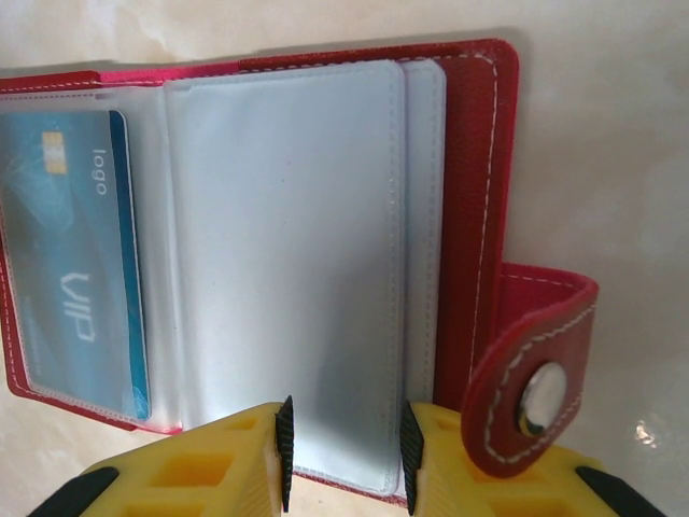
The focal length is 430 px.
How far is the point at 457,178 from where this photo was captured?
0.083m

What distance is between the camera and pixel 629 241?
0.077 m

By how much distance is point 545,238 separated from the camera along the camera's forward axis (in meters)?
0.082

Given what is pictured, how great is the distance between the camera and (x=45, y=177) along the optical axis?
117 mm

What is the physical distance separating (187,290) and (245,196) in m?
0.030

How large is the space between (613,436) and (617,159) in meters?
0.055

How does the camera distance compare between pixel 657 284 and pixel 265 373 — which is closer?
pixel 657 284

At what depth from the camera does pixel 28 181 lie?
12.0 cm

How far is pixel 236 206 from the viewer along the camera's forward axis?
0.096 metres

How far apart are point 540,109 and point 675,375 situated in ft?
0.182

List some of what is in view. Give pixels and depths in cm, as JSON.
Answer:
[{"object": "red snap strap", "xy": [534, 382], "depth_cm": 5.8}, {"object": "pale empty pocket sleeve", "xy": [291, 237], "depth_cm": 9.3}]

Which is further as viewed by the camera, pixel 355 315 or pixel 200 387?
pixel 200 387

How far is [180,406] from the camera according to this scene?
0.126 metres

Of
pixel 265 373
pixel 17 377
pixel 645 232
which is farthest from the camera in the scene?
pixel 17 377

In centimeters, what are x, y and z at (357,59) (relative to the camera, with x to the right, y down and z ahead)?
(0.3, -4.2, 8.7)

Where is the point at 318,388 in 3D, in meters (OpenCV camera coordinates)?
(-0.006, 0.030, 0.101)

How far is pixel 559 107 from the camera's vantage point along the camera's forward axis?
7.7cm
